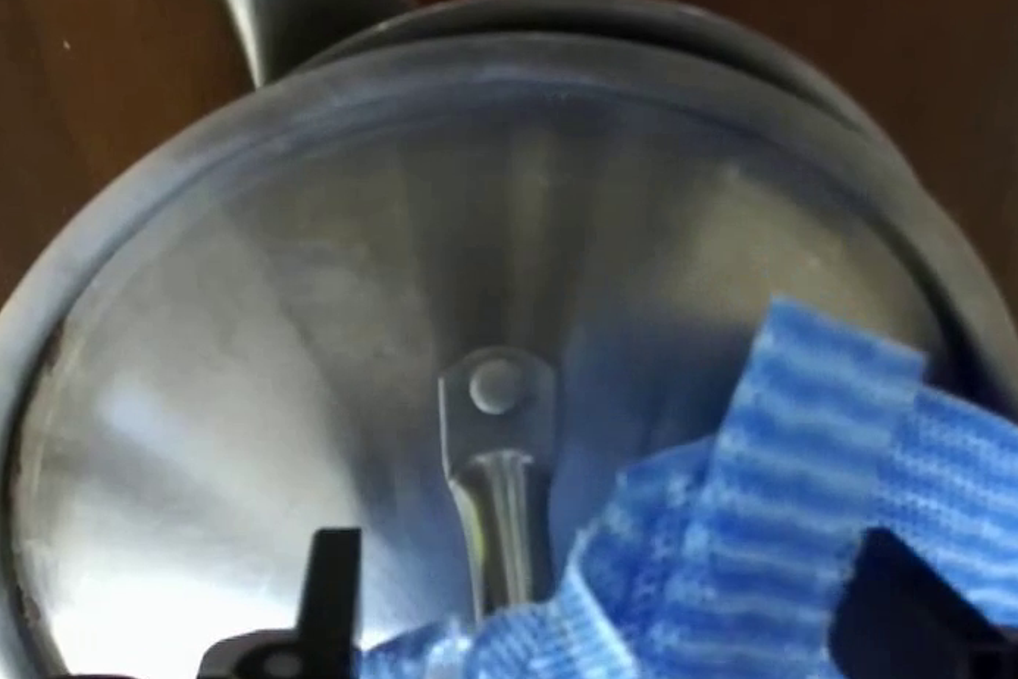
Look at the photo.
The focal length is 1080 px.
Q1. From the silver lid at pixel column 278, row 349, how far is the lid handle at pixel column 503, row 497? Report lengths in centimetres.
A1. 4.3 cm.

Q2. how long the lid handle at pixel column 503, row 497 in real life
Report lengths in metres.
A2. 0.040 m.

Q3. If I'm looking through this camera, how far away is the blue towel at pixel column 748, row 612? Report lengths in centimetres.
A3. 15.7 cm.

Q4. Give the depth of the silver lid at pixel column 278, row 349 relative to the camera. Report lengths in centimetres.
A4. 17.3 cm.

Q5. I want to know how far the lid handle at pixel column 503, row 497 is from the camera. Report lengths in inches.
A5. 6.6 in.

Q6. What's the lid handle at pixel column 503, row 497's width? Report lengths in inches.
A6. 0.6 in.

